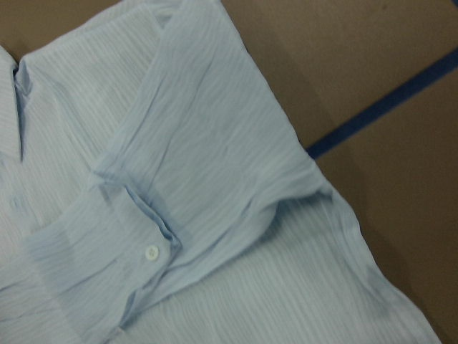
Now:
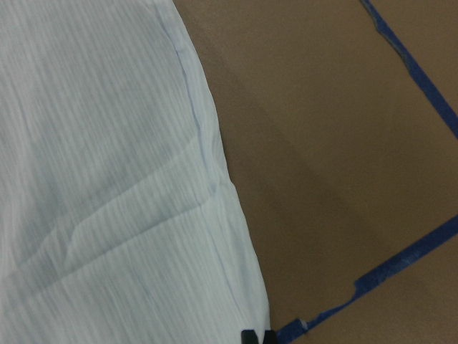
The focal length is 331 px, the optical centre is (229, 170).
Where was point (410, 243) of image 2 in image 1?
out of view
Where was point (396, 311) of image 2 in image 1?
out of view
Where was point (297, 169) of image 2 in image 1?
out of view
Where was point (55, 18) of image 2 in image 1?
[253, 255]
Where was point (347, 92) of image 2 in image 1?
out of view
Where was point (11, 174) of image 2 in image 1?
out of view
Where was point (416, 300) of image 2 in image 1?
out of view
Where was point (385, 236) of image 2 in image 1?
out of view
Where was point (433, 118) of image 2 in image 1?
out of view
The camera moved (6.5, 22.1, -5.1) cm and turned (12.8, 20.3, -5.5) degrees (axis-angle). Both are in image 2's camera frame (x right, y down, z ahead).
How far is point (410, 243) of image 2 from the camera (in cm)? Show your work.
In image 1: out of view, so can't triangulate
Estimated depth ≈ 21.5 cm
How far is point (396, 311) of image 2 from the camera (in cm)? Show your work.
In image 1: out of view, so can't triangulate
Estimated depth ≈ 20.8 cm
